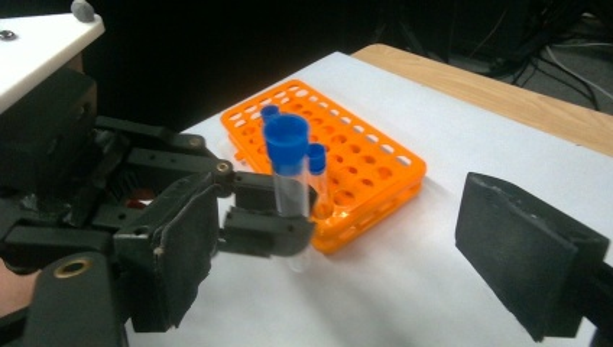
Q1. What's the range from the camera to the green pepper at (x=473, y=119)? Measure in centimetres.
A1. not in this picture

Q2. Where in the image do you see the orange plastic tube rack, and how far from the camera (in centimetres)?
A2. (x=340, y=152), 31.7 cm

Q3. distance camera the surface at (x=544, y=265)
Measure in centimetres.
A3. 6.5

